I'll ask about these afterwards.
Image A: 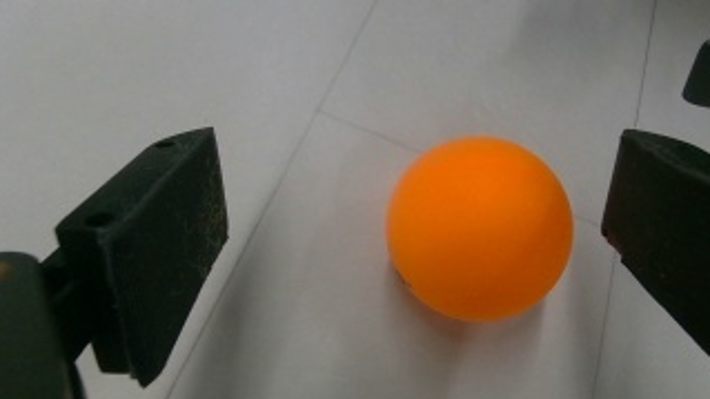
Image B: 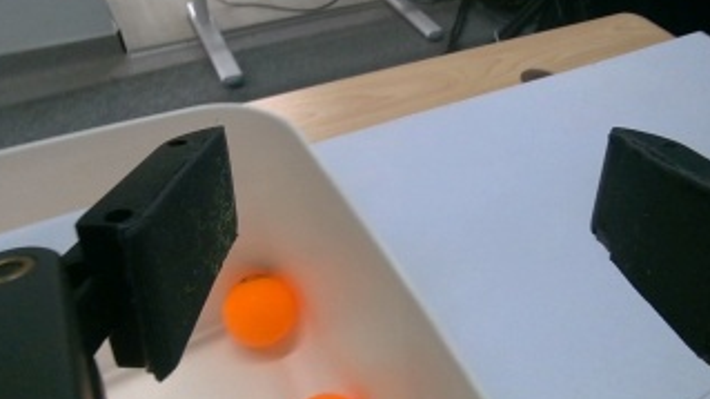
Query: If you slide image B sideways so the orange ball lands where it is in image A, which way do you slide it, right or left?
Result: right
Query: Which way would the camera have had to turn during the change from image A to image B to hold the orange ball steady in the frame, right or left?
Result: left
